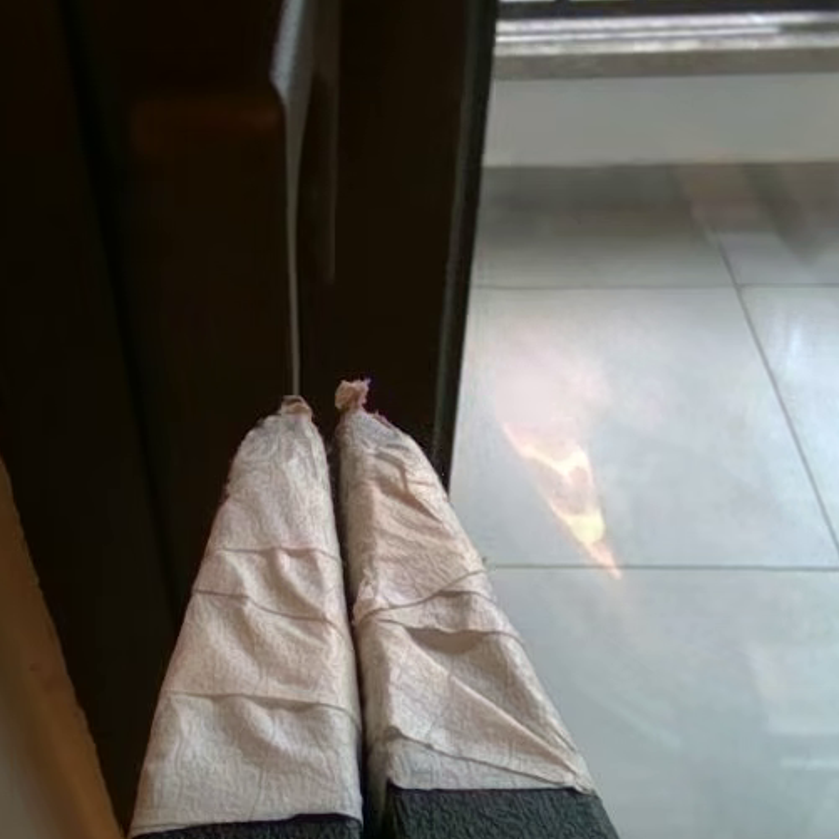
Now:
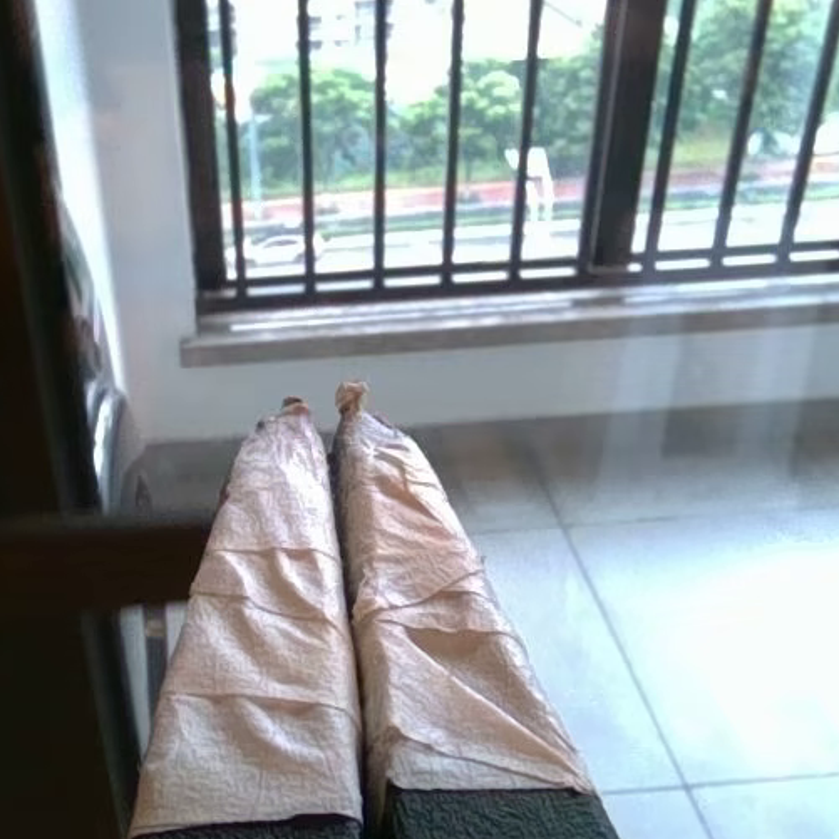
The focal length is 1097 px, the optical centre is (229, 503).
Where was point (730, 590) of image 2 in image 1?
out of view
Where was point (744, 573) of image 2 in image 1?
out of view
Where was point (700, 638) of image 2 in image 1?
out of view
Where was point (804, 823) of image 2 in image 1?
out of view
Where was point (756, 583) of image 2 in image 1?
out of view
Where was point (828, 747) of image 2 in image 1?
out of view
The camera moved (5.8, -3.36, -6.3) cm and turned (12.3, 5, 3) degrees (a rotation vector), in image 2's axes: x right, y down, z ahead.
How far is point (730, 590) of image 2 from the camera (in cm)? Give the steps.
Match in image 1: out of view, so can't triangulate
Depth ≈ 165.9 cm
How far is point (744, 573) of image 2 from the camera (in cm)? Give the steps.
Match in image 1: out of view, so can't triangulate
Depth ≈ 168.3 cm
